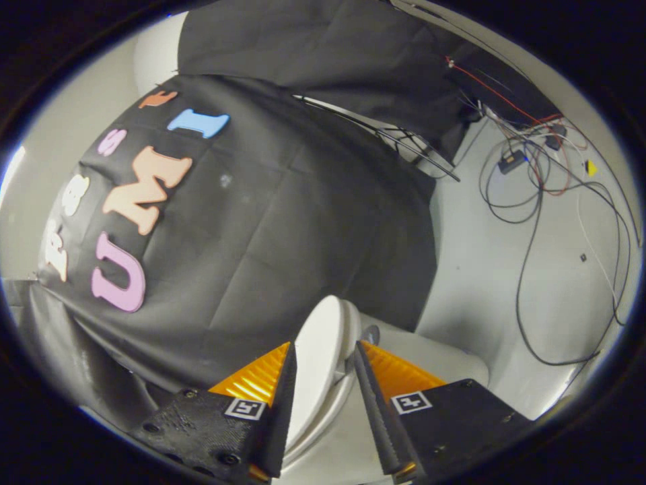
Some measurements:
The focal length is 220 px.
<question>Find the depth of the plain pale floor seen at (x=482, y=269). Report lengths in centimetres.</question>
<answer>approximately 37.1 cm</answer>
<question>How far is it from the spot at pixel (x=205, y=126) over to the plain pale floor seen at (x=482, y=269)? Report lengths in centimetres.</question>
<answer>approximately 105.2 cm</answer>
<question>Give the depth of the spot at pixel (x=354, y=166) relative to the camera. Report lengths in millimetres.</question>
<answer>approximately 680 mm</answer>
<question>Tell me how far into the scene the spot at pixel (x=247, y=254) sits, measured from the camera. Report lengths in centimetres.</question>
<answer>approximately 59.4 cm</answer>
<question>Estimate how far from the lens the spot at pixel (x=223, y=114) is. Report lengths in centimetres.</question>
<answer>approximately 66.7 cm</answer>
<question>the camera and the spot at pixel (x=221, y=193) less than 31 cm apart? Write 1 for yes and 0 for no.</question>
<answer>0</answer>
